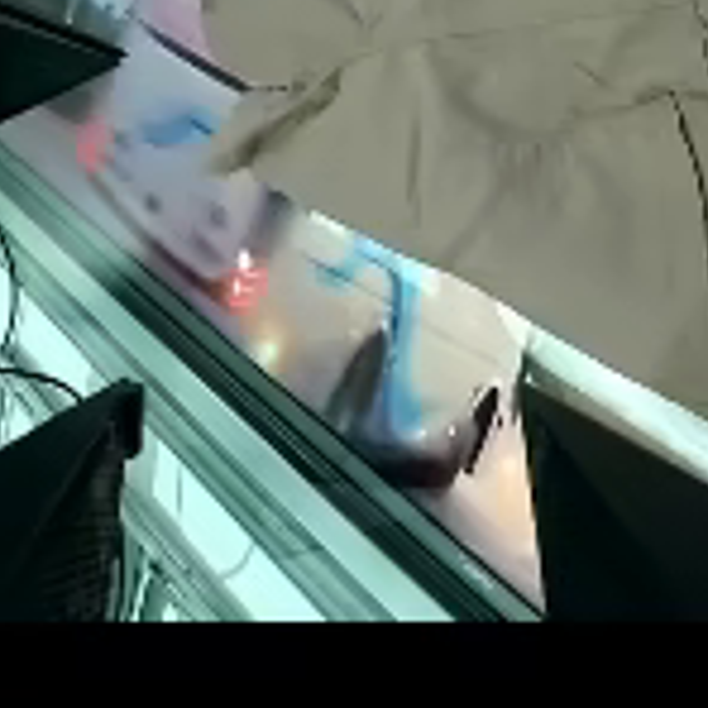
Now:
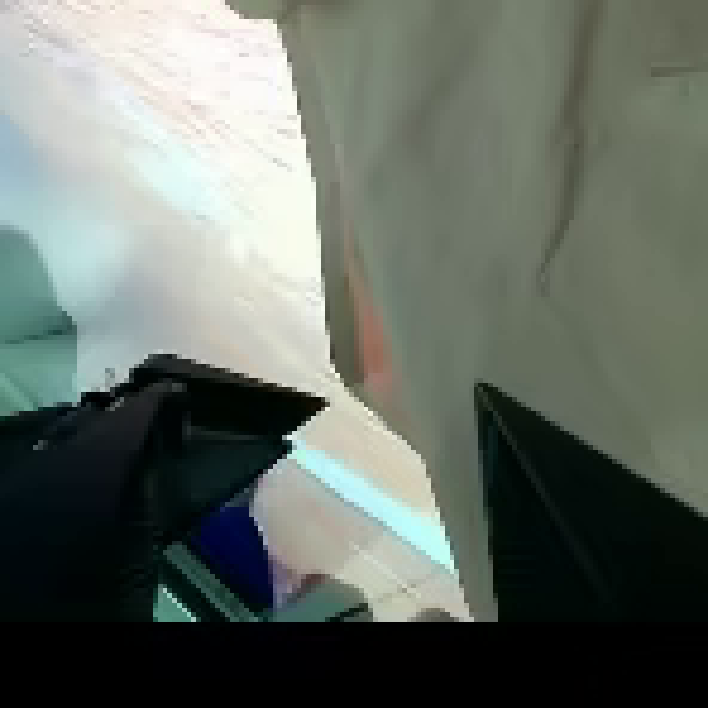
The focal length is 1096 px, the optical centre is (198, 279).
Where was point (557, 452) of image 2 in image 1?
on the gripper
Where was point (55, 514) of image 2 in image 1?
on the gripper
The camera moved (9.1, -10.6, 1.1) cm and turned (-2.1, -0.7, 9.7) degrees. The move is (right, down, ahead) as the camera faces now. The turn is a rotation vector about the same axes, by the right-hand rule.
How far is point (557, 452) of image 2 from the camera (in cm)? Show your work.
Match in image 1: it moves with the camera, so can't triangulate
Depth ≈ 13.6 cm
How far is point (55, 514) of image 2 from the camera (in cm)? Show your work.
Match in image 1: it moves with the camera, so can't triangulate
Depth ≈ 11.8 cm
